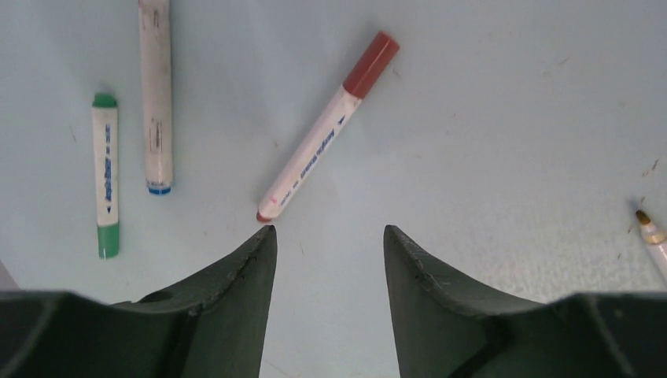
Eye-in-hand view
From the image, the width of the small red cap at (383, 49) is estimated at 1.2 cm.
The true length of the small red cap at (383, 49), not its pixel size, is 3.1 cm.
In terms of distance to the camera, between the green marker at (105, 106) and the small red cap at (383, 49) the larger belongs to the green marker.
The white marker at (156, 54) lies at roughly 17.9 cm from the camera.
